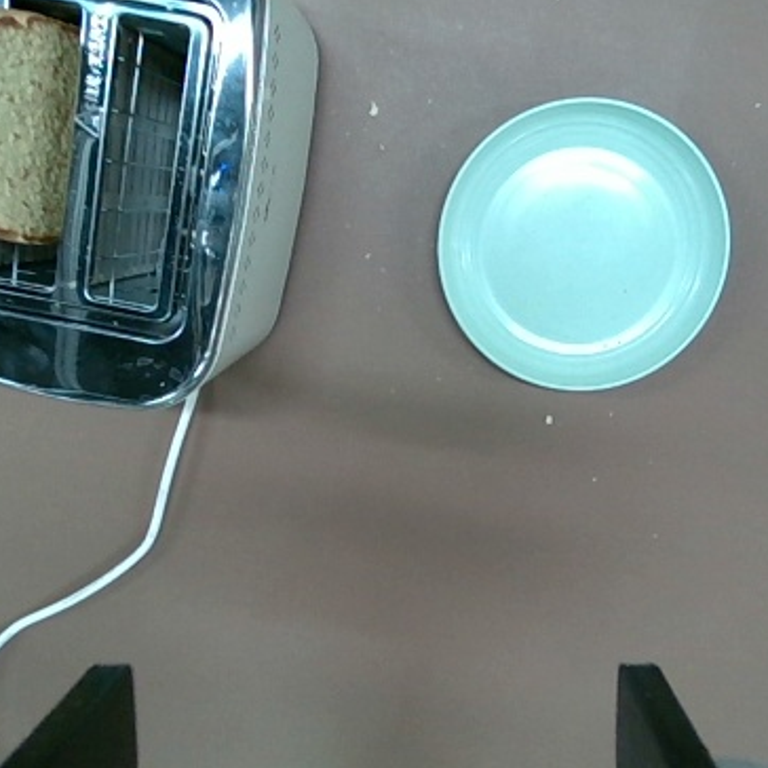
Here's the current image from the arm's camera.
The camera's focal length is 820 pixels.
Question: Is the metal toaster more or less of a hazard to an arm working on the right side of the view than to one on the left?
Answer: less

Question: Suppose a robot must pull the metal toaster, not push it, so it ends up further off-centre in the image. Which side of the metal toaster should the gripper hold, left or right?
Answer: left

